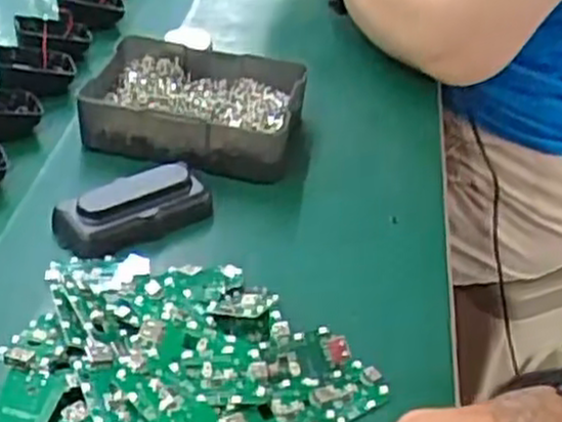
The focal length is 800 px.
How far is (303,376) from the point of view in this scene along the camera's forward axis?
17.44 inches

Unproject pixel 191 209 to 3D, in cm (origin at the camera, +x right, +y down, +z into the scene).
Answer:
(-6.2, -0.1, 54.8)

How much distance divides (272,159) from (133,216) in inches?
4.70

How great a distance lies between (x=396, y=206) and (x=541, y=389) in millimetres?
267

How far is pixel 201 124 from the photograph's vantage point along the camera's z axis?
1.887 ft

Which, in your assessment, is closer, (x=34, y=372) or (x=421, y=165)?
(x=34, y=372)

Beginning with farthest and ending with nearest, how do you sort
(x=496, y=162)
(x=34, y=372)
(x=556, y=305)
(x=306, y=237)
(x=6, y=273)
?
(x=556, y=305)
(x=496, y=162)
(x=306, y=237)
(x=6, y=273)
(x=34, y=372)

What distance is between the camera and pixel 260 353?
0.437 metres

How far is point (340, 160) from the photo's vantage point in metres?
0.632

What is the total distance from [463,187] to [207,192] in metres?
0.381

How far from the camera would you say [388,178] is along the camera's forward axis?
61.5cm

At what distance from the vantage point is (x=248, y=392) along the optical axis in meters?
0.414

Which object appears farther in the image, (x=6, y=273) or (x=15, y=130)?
(x=15, y=130)

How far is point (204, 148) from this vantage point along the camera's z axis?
588 millimetres

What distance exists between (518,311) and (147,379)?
60.9cm

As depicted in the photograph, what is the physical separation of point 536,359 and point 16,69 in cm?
64.7

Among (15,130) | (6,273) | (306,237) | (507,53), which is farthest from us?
(507,53)

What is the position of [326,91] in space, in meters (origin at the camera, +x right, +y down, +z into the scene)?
(0.038, -0.104, 0.711)

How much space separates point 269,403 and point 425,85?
40.7 centimetres

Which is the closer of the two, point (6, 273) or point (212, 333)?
point (212, 333)

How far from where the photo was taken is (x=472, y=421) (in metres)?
0.292

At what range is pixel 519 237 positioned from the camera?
88.0cm

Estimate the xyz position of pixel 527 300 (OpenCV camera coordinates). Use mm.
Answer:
(267, 98, 918)
